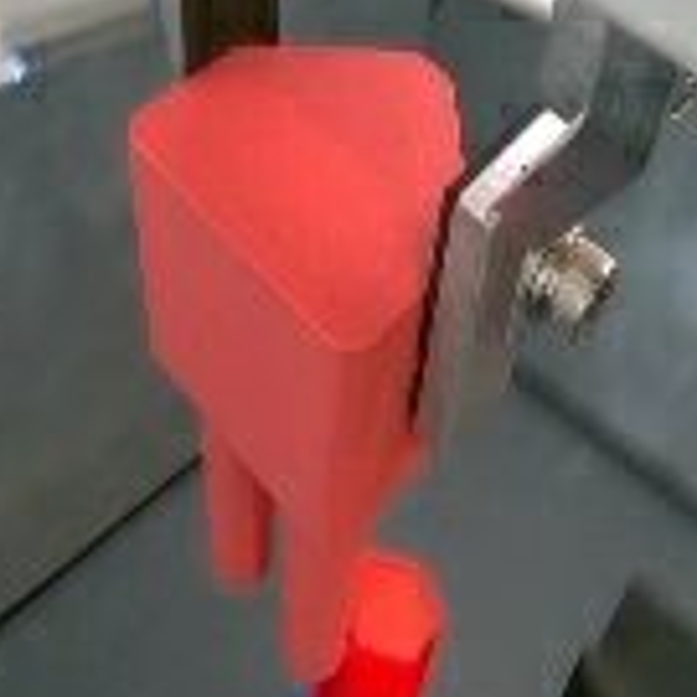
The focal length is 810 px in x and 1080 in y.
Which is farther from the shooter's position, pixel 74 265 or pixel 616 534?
pixel 616 534

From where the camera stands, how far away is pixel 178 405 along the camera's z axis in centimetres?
52.6

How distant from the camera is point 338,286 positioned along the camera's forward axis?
0.396ft

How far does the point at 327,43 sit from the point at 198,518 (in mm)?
310

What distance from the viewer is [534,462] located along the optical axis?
60.1 cm

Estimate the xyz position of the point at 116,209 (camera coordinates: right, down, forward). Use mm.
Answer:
(-148, -66, 510)

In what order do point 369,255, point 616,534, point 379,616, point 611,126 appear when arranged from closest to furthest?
point 611,126
point 369,255
point 379,616
point 616,534

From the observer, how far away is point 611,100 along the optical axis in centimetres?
10.0

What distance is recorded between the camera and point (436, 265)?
0.393 feet

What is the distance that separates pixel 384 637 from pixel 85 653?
22.0cm

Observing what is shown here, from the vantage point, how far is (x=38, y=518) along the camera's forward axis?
45.2cm

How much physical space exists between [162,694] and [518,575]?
0.24m

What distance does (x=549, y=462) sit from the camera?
60.3 centimetres

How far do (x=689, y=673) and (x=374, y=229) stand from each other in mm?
425

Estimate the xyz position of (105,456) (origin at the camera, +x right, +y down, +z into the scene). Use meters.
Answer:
(-0.149, 0.050, 0.485)

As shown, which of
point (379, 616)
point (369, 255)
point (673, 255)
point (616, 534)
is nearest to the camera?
point (369, 255)

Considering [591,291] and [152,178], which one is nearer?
[591,291]

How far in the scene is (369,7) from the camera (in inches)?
27.24

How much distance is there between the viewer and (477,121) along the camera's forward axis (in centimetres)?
71.0

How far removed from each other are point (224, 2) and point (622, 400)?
53.4 centimetres

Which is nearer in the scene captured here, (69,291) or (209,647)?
(209,647)

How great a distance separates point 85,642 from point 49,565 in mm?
42

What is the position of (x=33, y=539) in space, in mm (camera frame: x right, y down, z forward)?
(-181, 82, 447)
